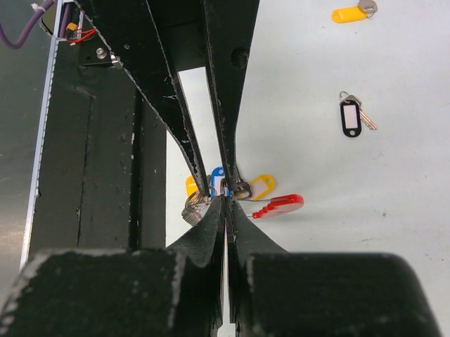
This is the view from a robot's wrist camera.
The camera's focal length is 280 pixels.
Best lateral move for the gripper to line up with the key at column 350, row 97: right.
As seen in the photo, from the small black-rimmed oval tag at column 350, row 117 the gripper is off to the left.
